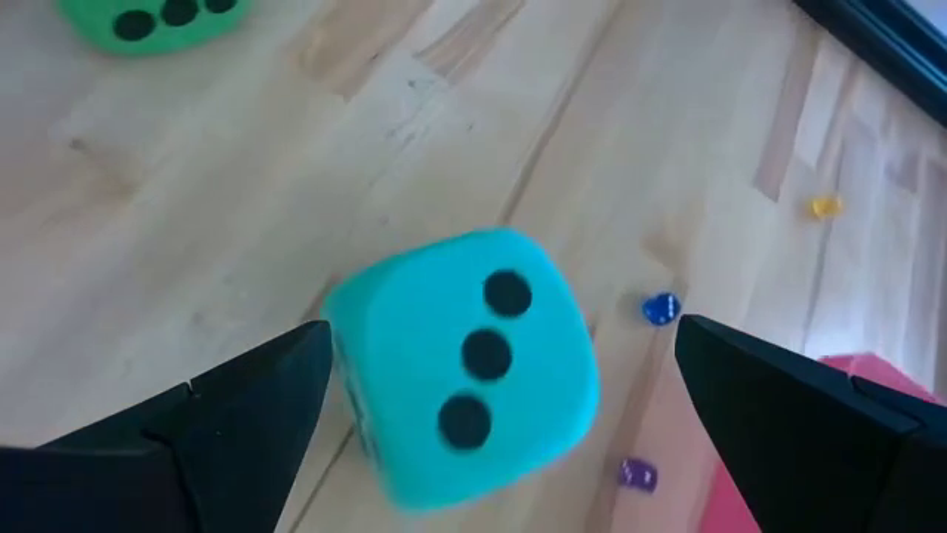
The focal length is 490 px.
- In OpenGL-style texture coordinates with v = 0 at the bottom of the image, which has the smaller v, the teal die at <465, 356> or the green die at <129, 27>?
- the teal die
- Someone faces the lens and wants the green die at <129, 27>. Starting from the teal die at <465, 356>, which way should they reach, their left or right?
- right
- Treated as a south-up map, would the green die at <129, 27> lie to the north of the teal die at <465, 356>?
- no
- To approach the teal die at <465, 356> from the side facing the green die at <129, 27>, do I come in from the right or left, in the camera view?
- left
